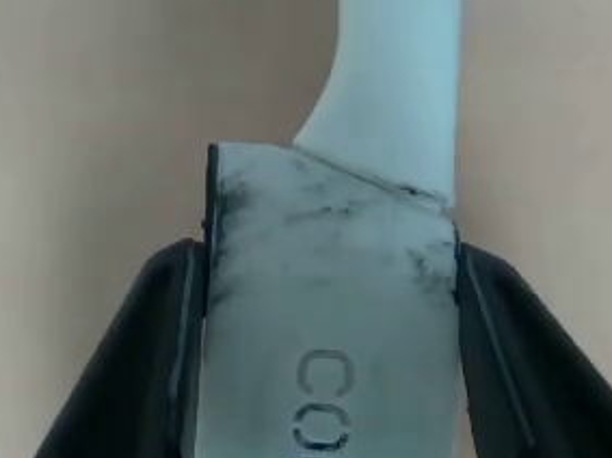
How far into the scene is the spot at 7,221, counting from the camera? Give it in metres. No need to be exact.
0.21
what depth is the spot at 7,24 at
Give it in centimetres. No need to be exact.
22
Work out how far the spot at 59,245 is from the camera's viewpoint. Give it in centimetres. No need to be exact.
21
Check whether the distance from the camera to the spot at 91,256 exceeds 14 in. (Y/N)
N
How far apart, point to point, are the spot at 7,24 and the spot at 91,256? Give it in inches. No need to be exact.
3
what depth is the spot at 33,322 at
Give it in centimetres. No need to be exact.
21
